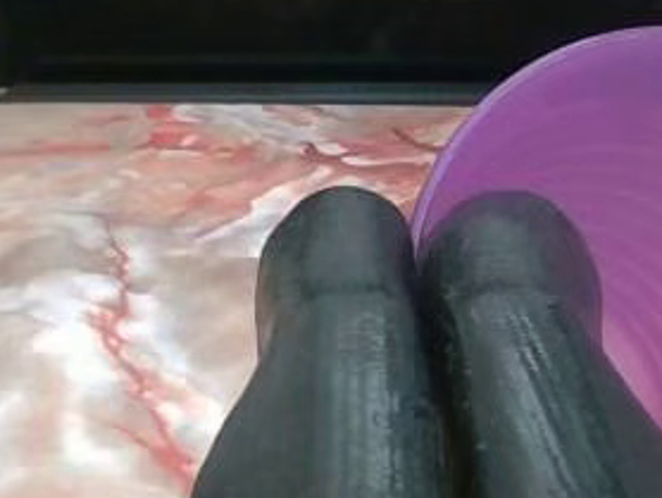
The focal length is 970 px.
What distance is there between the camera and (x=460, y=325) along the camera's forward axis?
7.9 cm

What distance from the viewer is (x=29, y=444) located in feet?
1.317

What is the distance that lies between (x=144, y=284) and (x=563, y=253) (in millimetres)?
454

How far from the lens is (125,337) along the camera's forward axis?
0.479 metres

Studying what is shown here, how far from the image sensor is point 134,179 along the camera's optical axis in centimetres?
67.5

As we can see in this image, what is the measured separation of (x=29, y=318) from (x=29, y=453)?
4.53 inches

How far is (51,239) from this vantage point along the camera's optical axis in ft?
1.903

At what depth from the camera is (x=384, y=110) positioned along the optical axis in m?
0.825

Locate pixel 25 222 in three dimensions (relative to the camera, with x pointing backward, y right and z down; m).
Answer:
(-0.602, -0.192, -0.017)

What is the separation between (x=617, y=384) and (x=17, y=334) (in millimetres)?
447

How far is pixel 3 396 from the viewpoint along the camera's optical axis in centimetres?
43.3

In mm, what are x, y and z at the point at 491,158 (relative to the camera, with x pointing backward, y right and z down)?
(-123, 21, -12)

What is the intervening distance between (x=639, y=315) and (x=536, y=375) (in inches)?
3.44

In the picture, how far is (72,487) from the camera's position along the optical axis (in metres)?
0.378

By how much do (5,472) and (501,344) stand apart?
352 mm

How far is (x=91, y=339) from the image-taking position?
0.476m

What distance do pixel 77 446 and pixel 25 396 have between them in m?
0.048

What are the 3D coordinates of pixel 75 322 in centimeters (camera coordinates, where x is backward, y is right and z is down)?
(-49.0, -13.0, 3.7)
